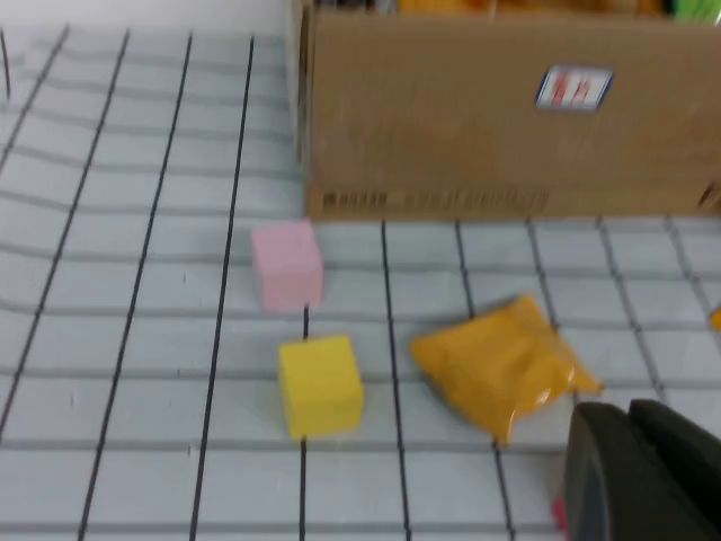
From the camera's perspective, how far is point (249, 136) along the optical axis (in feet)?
1.594

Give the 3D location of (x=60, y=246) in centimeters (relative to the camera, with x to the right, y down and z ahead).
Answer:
(-17.5, -2.0, 40.6)

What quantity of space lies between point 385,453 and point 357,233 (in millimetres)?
151

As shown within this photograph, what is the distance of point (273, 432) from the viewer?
339 millimetres

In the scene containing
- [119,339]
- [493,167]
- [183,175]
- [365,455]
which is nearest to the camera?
[365,455]

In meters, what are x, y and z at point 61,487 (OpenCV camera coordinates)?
(-0.135, 0.095, 0.313)

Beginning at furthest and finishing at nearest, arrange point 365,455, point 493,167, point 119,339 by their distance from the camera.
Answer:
point 493,167 > point 119,339 > point 365,455

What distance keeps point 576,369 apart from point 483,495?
85mm

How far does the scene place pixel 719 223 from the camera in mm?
467

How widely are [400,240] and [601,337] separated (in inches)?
5.23

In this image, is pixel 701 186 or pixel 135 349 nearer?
pixel 135 349

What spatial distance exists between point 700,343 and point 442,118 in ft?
0.655

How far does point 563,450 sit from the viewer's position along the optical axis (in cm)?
34.8

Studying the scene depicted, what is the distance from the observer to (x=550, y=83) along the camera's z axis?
1.176 ft

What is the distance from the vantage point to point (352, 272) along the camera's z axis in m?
0.412

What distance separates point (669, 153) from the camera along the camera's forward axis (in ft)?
1.348

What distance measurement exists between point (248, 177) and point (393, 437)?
209mm

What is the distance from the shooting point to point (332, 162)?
389 millimetres

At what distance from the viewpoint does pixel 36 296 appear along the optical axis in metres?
0.381

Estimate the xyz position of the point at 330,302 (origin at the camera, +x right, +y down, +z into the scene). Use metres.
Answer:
(-0.015, 0.014, 0.395)

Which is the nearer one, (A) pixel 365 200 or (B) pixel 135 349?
(B) pixel 135 349

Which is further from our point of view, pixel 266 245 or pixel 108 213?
pixel 108 213

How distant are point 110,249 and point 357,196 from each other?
0.495 feet
